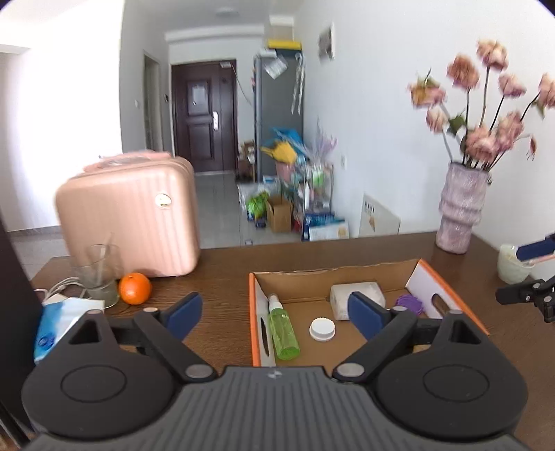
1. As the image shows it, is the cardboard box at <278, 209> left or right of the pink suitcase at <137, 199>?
Right.
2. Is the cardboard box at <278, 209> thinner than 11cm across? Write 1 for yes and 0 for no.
0
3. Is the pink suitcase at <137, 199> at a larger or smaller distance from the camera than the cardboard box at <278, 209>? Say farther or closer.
Closer.
